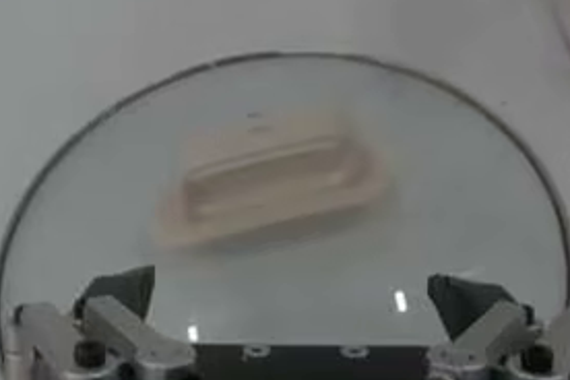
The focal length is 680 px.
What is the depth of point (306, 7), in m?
0.494
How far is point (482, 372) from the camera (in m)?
0.154
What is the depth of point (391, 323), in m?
0.302
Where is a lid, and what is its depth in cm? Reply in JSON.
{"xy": [306, 180], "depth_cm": 32.3}
